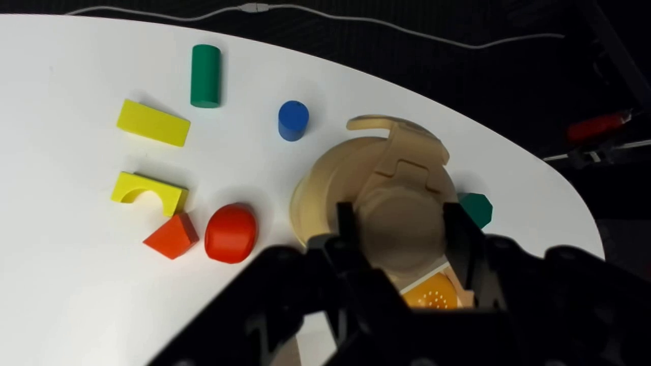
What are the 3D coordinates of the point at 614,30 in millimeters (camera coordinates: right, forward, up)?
(261, 340, 140)

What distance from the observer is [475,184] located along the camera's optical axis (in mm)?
447

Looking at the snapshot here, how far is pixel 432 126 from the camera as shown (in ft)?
1.46

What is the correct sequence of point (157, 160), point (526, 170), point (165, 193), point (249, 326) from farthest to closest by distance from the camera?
point (526, 170) > point (157, 160) > point (165, 193) > point (249, 326)

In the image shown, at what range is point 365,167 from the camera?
0.18 m

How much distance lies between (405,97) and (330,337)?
0.29 meters

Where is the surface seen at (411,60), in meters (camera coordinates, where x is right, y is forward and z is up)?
(0.293, 1.317, 0.436)

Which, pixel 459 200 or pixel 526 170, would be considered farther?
pixel 526 170

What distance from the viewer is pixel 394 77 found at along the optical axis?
1301 millimetres

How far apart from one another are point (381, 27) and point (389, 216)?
4.257 feet

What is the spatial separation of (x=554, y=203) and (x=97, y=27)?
56.4 centimetres

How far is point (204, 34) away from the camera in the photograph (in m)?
0.42

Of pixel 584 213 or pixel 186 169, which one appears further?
pixel 584 213

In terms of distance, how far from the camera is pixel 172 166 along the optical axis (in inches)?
15.90

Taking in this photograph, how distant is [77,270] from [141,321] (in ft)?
0.27

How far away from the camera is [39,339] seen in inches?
14.72

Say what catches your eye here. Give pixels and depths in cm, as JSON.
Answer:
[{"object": "lid", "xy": [402, 231], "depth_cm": 15.5}]

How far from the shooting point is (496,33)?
4.501 ft
